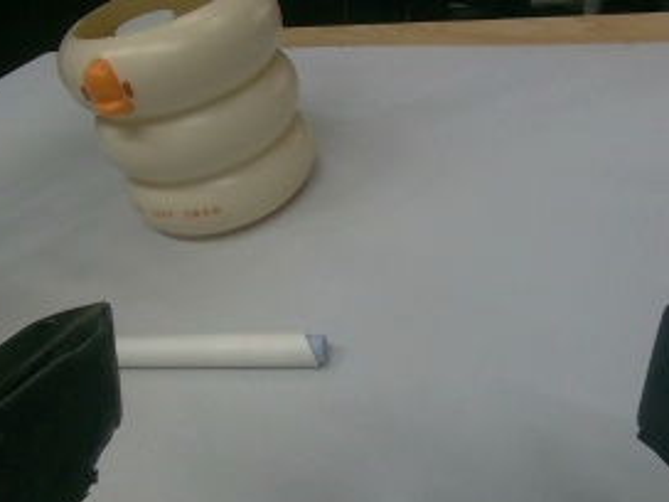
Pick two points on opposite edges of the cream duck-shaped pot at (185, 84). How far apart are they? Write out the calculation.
True size ~ 9.3 cm
Edge pixels: (99, 135), (296, 82)
Apparent size = sqrt((296 - 99)**2 + (135 - 82)**2) = 204 px
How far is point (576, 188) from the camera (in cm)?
23.5
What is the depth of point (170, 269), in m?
0.263
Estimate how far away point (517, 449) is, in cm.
16.0
